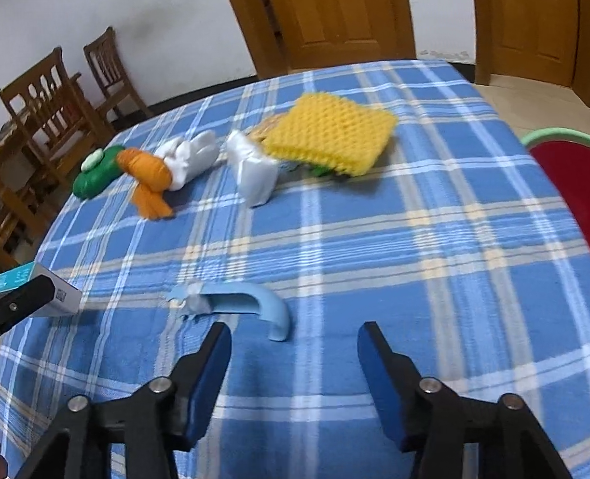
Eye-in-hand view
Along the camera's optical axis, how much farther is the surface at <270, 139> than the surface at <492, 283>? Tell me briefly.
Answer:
Depth difference is 2.8 inches.
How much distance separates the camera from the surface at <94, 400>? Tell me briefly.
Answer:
That's 5.7 inches.
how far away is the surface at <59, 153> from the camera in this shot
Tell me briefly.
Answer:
Maybe 45.4 inches.
